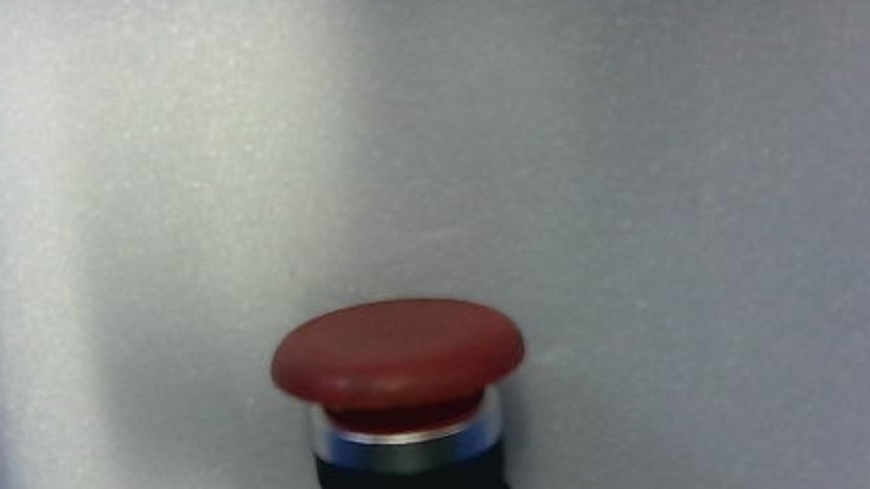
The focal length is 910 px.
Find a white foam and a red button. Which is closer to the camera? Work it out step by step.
White foam: at (638, 118), depth ~ 15.1 cm
Red button: at (395, 353), depth ~ 12.8 cm
Compare the depths: 12.8 < 15.1
Closer: red button
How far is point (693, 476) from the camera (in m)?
0.158
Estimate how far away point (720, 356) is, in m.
0.155
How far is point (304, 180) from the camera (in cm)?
15.4
